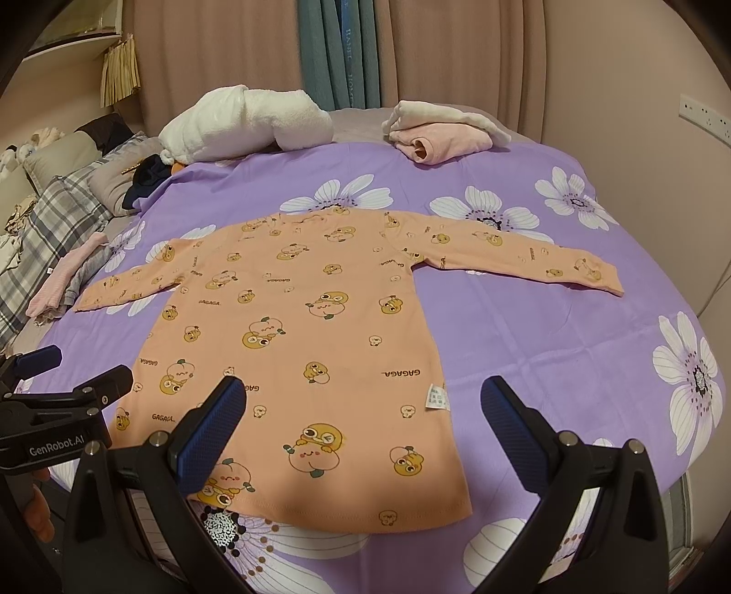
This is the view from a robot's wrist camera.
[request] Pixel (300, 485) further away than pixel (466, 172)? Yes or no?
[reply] no
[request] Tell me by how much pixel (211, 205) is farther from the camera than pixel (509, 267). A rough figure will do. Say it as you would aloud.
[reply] twenty-three centimetres
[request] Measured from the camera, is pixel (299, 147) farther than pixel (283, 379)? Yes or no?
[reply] yes
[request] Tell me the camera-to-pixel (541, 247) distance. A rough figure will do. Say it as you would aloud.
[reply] thirty-eight centimetres
